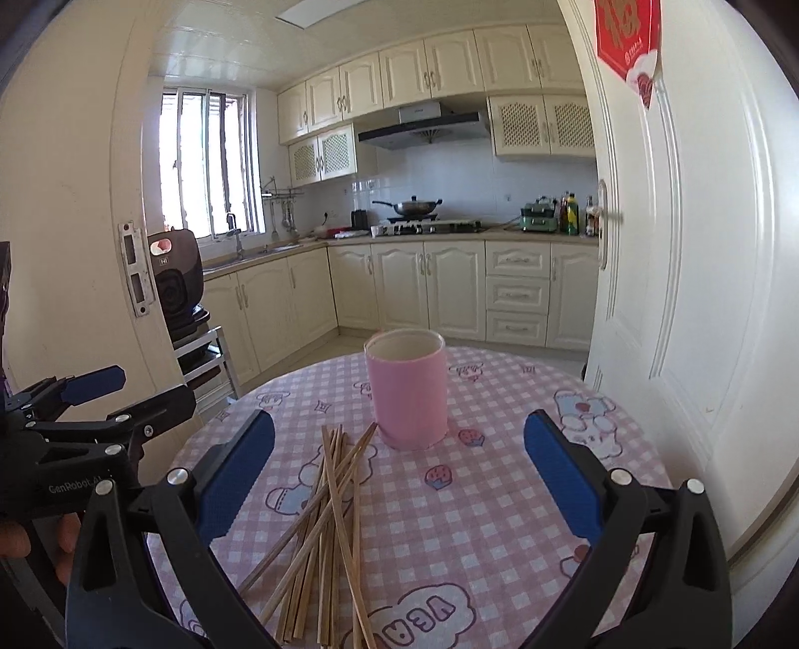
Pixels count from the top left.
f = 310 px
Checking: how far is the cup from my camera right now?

0.280 m

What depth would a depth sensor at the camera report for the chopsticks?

0.213 m

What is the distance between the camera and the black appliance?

0.724 m

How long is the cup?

0.132 m

